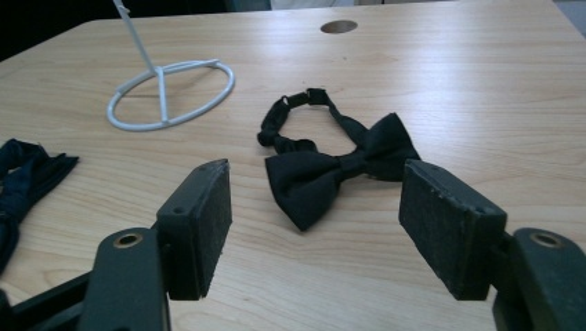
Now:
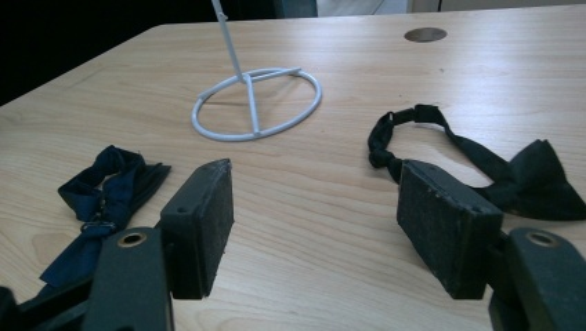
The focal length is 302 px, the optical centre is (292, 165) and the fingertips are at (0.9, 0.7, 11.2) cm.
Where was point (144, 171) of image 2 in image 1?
[45, 162]
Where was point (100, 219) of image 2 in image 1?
out of view
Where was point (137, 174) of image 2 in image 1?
[36, 165]
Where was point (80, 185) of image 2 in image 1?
out of view
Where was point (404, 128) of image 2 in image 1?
[299, 111]
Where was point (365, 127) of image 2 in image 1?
[266, 112]
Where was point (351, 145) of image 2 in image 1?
[251, 128]
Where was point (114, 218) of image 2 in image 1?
[7, 207]
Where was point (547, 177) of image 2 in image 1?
[393, 144]
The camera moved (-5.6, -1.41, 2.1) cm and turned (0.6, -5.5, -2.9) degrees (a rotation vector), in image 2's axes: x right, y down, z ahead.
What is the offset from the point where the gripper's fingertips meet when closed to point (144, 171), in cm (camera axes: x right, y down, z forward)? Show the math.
In image 1: (45, 162)
Lens distortion: small
With the camera's turn undone = (45, 162) rotated by (-0.6, 5.5, 2.9) degrees = (90, 154)
Shift in x = 90 - 144 = -54 px
Pixels from centre = 90 - 292 = -202 px
Depth = (focal length * move right - pixels from centre * move ahead) / shift = (302 * (-5.6) - (-202) * 2.1) / (-54) = (-1691.2 - (-424.2)) / (-54) = -1267 / (-54) = 23.5 cm
Right of the camera = (x - centre x) * depth / focal length = (144 - 292) * 23.5 / 302 = -11.5 cm
Down from the camera = (y - centre y) * depth / focal length = (171 - 165) * 23.5 / 302 = 0.5 cm
From the fingertips = (right, down, depth) - fingertips = (-11.5, 0.5, 23.5) - (0.9, 0.7, 11.2) = (-12.4, -0.2, 12.3) cm
Between the fingers? no
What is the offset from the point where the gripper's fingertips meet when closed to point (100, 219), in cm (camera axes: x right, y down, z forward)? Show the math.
In image 1: out of view, so can't triangulate
Depth: about 19.6 cm
Right of the camera: about -12.6 cm
Down from the camera: about 3.6 cm
From the fingertips = (right, down, depth) - fingertips = (-12.6, 3.6, 19.6) - (0.9, 0.7, 11.2) = (-13.5, 2.9, 8.4) cm
Between the fingers? no
